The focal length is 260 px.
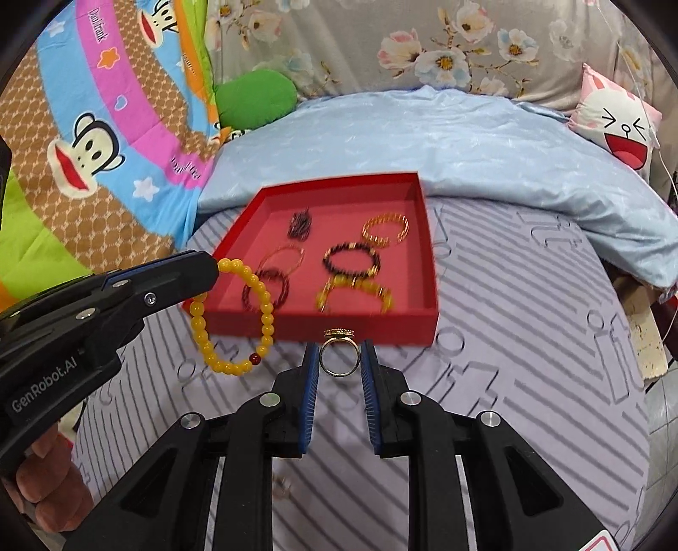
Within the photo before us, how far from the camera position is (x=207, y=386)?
0.722ft

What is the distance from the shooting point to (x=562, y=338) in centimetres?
17.6

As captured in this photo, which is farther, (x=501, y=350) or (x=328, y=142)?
(x=328, y=142)

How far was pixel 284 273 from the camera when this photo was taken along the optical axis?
30.5cm

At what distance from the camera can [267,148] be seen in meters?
0.576

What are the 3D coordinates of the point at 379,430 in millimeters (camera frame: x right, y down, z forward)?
(12, 43, 69)

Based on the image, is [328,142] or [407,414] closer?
[407,414]

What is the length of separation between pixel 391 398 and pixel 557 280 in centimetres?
26.6

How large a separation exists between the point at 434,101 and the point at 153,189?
2.927ft

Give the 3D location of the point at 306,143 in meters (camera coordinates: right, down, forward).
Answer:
(-0.077, -0.320, 0.531)

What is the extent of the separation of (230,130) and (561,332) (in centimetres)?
104.0

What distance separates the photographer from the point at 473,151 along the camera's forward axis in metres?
0.393

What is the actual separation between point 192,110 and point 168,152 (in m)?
0.230

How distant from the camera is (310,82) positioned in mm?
851

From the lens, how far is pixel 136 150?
39.7 centimetres

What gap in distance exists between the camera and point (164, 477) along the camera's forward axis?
4.5cm

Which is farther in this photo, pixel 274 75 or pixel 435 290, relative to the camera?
pixel 274 75

